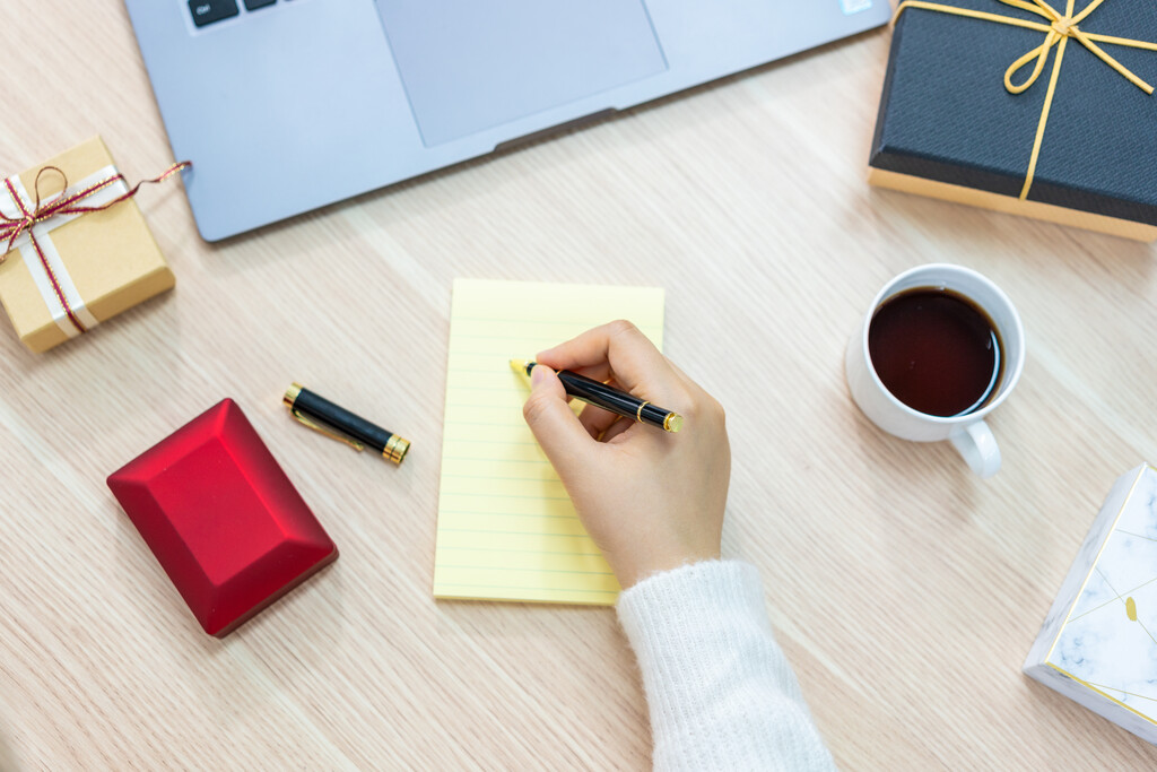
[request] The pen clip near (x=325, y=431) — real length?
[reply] 4.0 cm
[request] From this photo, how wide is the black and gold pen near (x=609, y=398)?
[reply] 1.0 cm
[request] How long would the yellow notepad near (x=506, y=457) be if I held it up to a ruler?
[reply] 15.3 cm
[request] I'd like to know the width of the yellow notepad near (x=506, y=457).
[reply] 9.7 cm
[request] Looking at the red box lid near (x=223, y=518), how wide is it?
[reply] 7.0 cm
